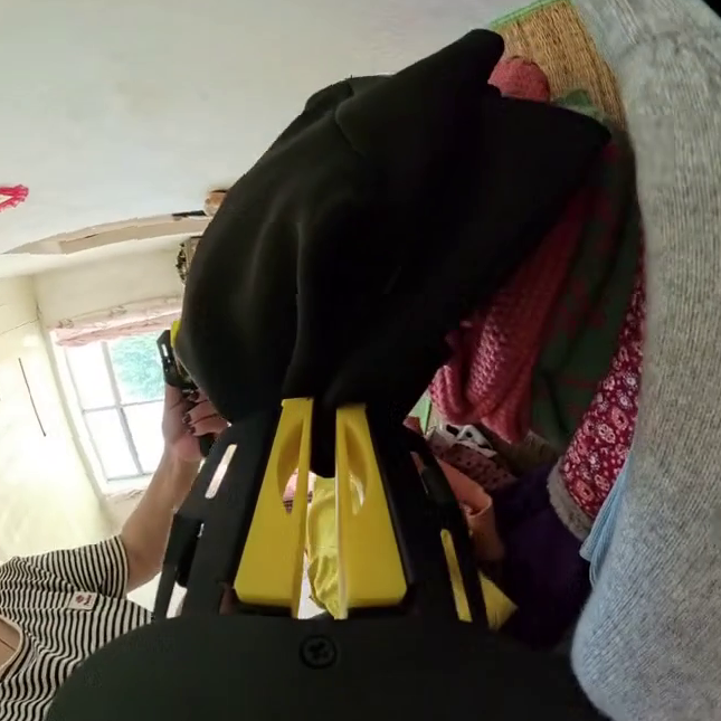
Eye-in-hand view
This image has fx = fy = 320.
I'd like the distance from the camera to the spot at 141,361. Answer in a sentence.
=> From the viewpoint of this photo, the spot at 141,361 is 311.0cm away.
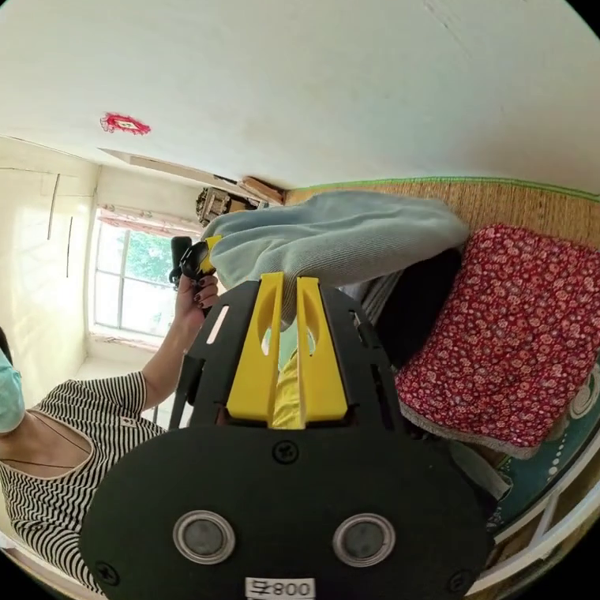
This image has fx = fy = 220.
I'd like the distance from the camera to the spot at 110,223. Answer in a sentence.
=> From the viewpoint of this photo, the spot at 110,223 is 255.9cm away.
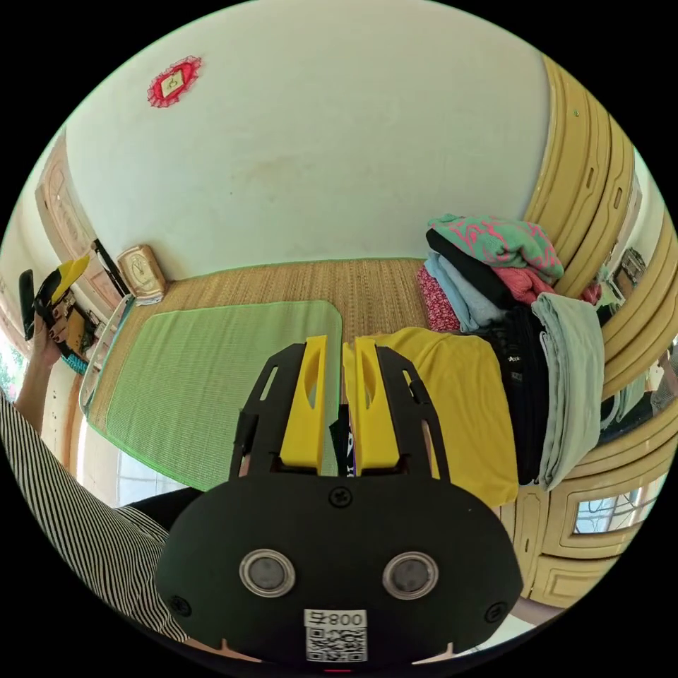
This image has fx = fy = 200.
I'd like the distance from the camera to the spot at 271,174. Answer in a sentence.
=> From the viewpoint of this photo, the spot at 271,174 is 50.7cm away.
